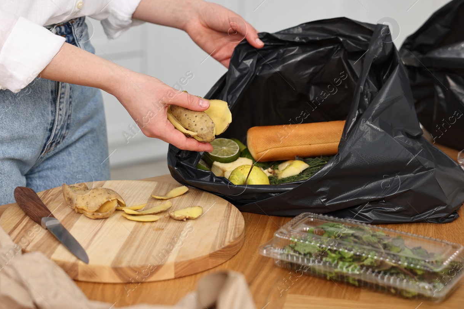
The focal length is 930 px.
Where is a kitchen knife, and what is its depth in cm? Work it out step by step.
Pixel: (47, 220)
Opposite edges: (15, 187), (89, 261)
Size in the image = √((89 - 15)² + (261 - 187)²) = 105 px
Physical size ≈ 17.3 cm
Depth = focal length · physical size / size in the image = 930 · 17.3 / 105 = 153.2 cm
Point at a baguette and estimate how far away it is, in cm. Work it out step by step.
Pixel: (295, 140)
Opposite edges: (247, 145), (341, 134)
Size in the image = √((341 - 247)² + (145 - 134)²) = 95 px
Physical size ≈ 18.3 cm
Depth = focal length · physical size / size in the image = 930 · 18.3 / 95 = 179.1 cm
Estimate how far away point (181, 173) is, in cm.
165.8
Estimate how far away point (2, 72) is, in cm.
157.3
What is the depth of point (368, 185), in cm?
160.1
